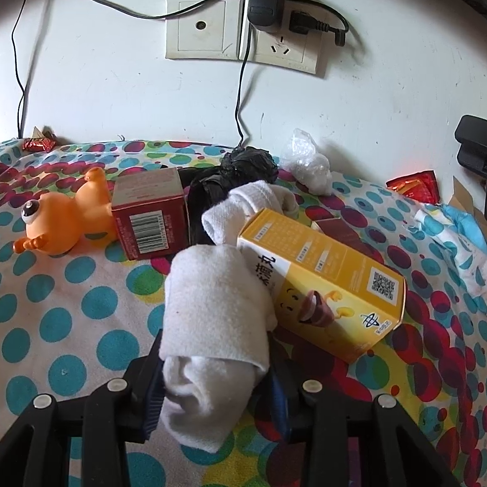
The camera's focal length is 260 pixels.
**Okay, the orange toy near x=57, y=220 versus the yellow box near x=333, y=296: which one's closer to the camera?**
yellow box

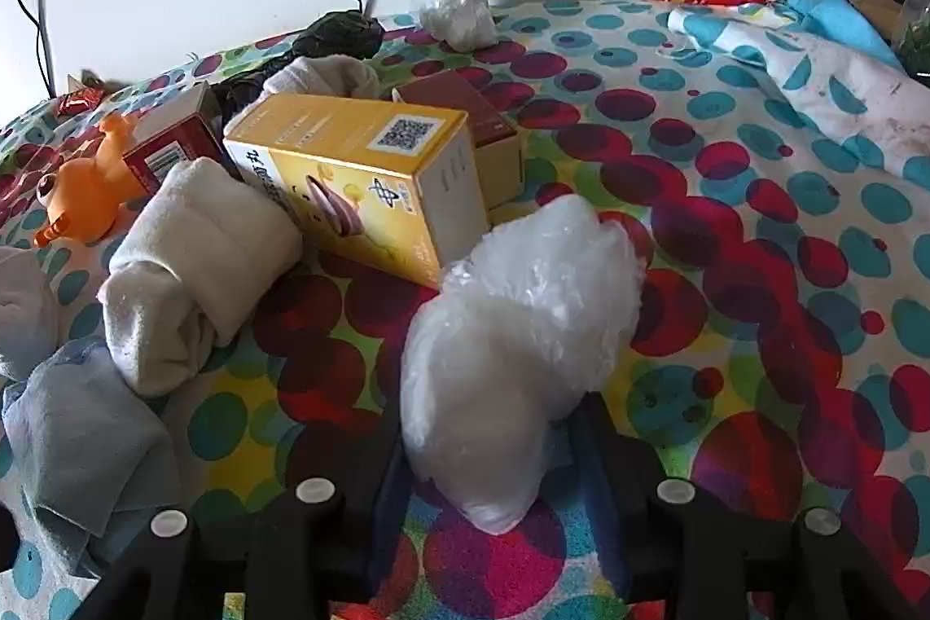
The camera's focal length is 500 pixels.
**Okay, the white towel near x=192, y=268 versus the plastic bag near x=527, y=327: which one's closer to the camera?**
plastic bag

